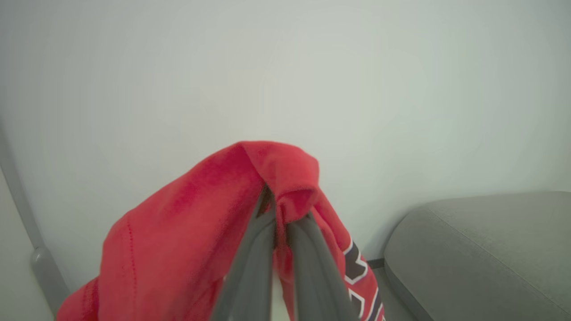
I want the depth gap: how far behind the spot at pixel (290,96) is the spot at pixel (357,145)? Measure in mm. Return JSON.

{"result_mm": 96}

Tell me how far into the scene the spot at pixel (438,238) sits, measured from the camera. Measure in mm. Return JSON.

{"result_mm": 530}

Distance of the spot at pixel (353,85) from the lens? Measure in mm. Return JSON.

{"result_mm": 457}

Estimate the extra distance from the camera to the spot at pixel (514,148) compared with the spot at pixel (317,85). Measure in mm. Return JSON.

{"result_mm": 286}

